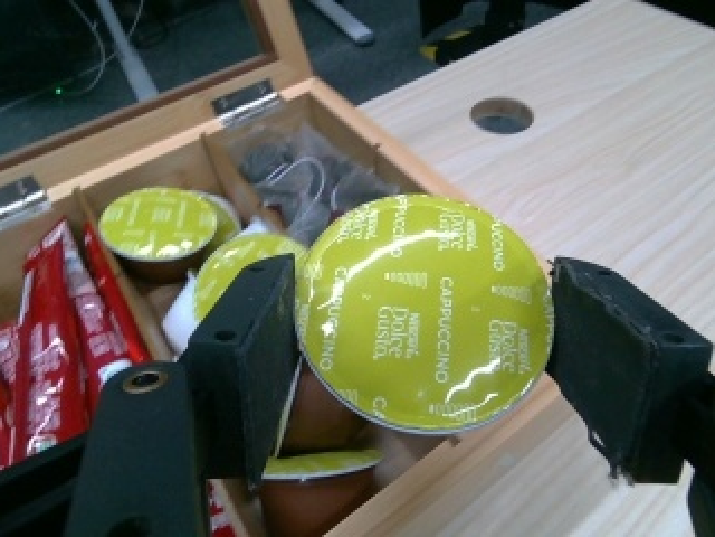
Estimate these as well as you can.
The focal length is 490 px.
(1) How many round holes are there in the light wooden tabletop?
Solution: There is one round hole in the tabletop.
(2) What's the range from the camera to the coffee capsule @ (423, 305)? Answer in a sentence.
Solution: Relative to the camera, the coffee capsule @ (423, 305) sits at a depth of 3.3 inches.
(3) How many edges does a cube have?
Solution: Twelve edges
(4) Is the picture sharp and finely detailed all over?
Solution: No, it looks somewhat soft and grainy, especially in the background.
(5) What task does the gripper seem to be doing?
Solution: Picking up a coffee capsule from a wooden box
